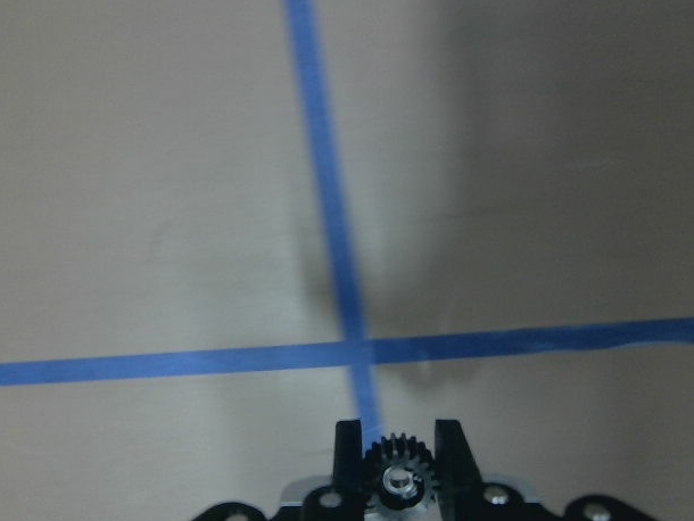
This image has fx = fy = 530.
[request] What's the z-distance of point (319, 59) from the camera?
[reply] 0.185 metres.
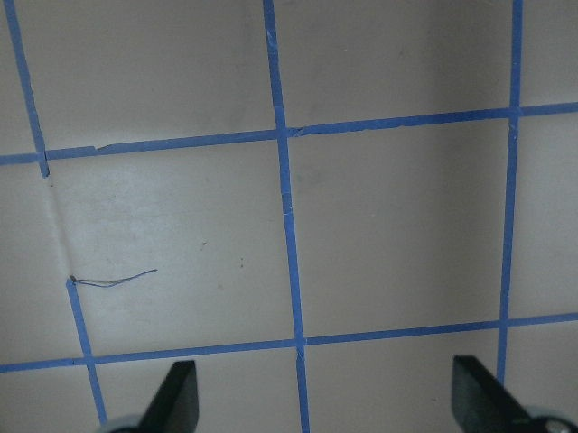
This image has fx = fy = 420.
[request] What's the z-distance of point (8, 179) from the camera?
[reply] 0.433 metres.
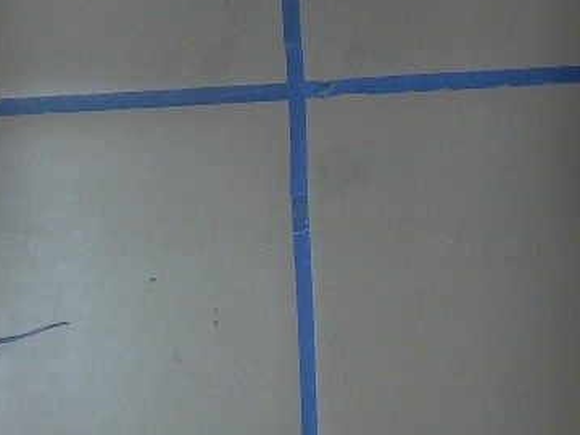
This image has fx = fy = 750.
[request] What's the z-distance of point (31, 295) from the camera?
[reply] 0.465 metres.
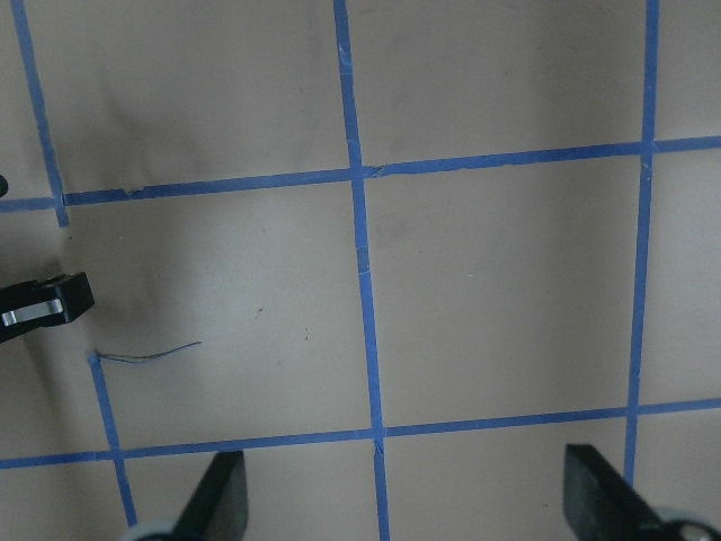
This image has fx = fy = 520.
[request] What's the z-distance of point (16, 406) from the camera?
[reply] 0.477 metres.
